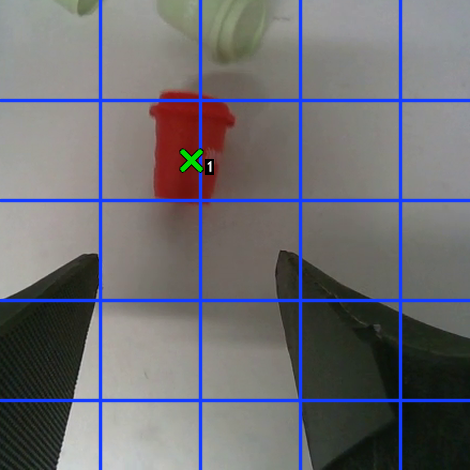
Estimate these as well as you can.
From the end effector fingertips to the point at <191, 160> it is 2 in.
